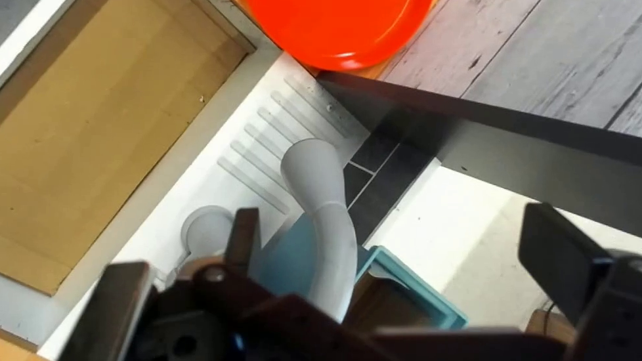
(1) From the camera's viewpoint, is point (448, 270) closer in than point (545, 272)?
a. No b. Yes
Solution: a.
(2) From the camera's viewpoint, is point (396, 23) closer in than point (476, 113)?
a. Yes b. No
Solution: b.
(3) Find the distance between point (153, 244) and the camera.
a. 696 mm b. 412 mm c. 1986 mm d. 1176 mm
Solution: b.
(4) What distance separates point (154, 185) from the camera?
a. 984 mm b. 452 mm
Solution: b.
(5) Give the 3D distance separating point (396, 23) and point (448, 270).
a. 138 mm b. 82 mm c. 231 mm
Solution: c.
